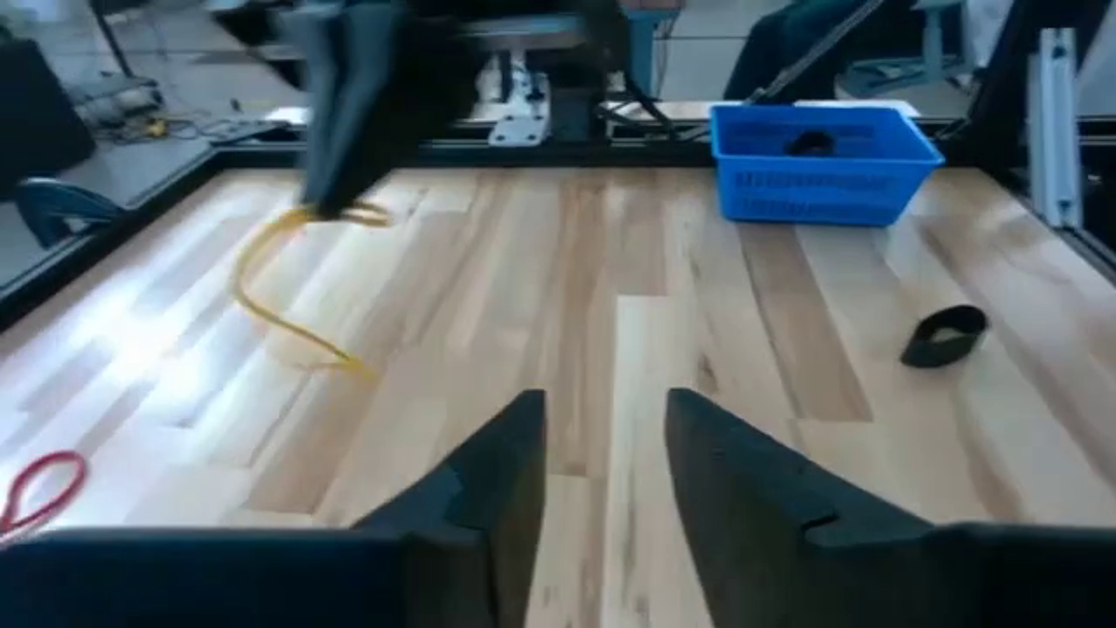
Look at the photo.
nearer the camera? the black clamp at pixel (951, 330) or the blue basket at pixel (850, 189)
The black clamp
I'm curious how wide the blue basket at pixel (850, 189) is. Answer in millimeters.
143 mm
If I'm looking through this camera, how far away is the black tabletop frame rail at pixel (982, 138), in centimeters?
47.6 cm
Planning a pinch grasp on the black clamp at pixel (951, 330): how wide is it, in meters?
0.028 m
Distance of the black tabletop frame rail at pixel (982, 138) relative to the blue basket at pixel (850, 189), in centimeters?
17.9 cm
